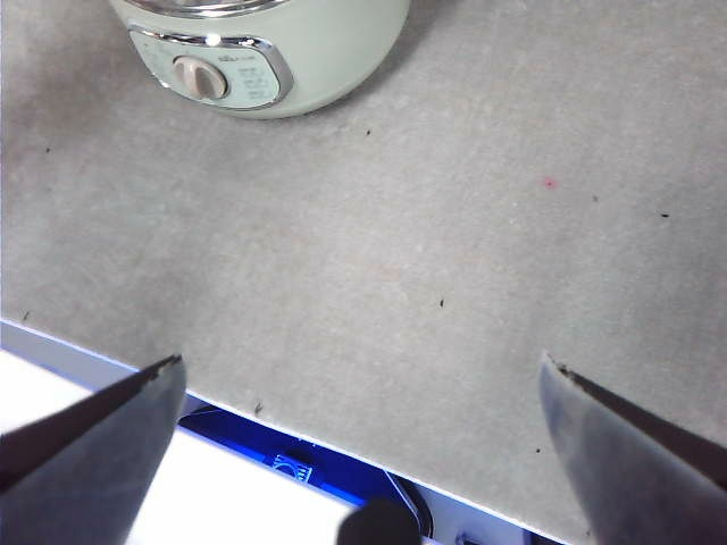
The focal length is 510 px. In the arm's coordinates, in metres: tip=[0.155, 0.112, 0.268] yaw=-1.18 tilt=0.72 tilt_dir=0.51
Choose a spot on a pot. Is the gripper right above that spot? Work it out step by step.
Pot: pixel (262, 58)
Where the gripper would land: (405, 423)
Gap right in the picture ≈ -0.094 m
Gap up in the picture ≈ 0.240 m
Picture right, in the arm's axes = (cos(yaw), sin(yaw)) = (cos(-1.18), sin(-1.18)) = (0.381, -0.925)
Picture up, in the arm's axes = (-sin(yaw), cos(yaw)) = (0.925, 0.381)
Move = gap right × picture right + gap up × picture up = -0.094 × (0.381, -0.925) + 0.240 × (0.925, 0.381) = (0.186, 0.178) m
Goal = tip + move = (0.155, 0.112) + (0.186, 0.178) = (0.341, 0.290) m
Distance to move = √(0.186² + 0.178²) = 0.257 m
Lined up (within 0.02 m)? 0.257 ≥ 0.02, so no
